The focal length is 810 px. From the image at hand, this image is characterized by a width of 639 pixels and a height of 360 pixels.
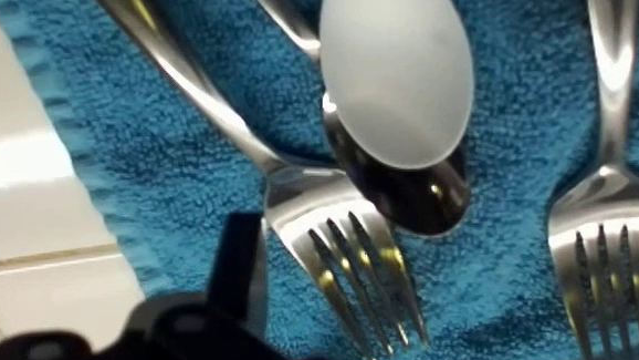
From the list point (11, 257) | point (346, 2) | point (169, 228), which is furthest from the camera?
point (11, 257)

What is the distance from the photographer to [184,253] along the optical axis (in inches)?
8.86

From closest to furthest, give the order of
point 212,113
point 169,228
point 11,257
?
point 212,113 < point 169,228 < point 11,257

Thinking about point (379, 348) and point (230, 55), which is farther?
point (379, 348)

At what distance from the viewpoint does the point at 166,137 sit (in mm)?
200

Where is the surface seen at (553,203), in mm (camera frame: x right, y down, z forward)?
(61, 6, 212)

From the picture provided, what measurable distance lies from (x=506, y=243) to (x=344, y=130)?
0.210ft

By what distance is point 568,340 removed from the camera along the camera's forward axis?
24.3 centimetres

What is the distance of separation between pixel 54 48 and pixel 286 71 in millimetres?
53

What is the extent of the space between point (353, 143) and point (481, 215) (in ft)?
0.153

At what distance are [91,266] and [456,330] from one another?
4.30 inches

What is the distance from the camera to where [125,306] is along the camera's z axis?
0.248 m

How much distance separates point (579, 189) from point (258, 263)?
101 millimetres

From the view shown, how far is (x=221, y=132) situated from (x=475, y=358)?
111 mm

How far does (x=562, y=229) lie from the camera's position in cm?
21.5

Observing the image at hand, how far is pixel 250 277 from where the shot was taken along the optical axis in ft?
0.435

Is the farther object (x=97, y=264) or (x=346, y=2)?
(x=97, y=264)

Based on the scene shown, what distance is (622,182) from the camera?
202 mm

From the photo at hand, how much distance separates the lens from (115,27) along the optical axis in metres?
0.180

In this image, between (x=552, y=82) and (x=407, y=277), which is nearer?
(x=552, y=82)

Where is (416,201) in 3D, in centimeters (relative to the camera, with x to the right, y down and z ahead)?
(2.4, 0.5, 19.8)

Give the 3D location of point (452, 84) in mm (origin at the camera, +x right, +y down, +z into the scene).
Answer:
(30, -22, 182)

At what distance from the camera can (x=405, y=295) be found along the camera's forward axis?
0.229 metres
